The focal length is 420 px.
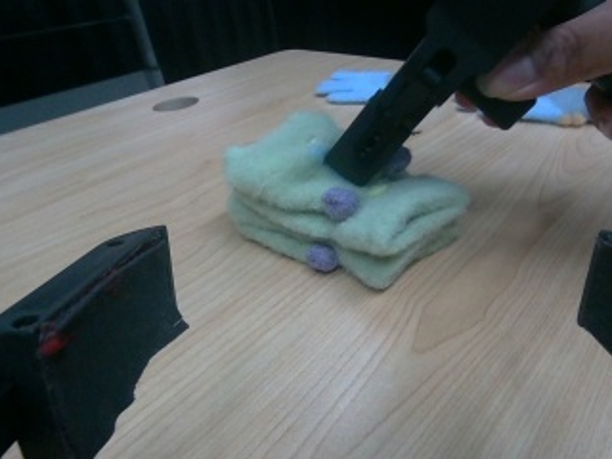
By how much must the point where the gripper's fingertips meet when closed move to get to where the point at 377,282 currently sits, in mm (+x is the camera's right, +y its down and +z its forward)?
(14, 16, 71)

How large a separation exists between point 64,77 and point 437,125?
4.388 ft

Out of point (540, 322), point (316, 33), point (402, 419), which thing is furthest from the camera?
point (316, 33)

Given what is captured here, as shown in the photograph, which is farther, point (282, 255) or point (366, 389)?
point (282, 255)

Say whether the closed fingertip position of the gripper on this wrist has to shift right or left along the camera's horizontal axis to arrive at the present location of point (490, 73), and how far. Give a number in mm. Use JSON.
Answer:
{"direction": "right", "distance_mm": 47}

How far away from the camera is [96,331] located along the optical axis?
0.068m

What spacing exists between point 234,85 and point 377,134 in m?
0.376

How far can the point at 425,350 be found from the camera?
0.513 feet

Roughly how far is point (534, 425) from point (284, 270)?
12.4 centimetres

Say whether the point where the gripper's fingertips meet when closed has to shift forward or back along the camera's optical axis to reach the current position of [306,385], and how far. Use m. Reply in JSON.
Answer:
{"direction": "forward", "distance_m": 0.040}

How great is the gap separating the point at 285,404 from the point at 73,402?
3.73 inches

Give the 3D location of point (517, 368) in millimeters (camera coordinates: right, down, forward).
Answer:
(77, 50, 144)

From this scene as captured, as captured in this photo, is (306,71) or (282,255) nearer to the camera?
(282,255)

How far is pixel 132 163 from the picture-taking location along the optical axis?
0.342 metres

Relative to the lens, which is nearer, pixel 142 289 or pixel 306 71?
pixel 142 289

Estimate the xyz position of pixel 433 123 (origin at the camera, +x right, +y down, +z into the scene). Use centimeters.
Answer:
(10.8, -9.0, 34.3)

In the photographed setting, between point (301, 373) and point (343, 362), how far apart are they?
16mm

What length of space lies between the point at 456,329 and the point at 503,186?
0.123m

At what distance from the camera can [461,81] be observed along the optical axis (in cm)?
14.0

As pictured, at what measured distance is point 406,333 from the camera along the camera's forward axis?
16.5 centimetres

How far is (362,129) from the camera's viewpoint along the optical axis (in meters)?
0.180

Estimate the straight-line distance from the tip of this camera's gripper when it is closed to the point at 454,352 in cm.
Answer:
6.9

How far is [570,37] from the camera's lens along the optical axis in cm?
13.2

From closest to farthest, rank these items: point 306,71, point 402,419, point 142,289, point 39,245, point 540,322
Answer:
point 142,289, point 402,419, point 540,322, point 39,245, point 306,71

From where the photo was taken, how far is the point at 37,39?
1.244 m

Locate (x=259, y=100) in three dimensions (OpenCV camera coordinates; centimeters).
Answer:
(-4.9, -13.8, 44.9)

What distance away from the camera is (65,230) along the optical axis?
267 millimetres
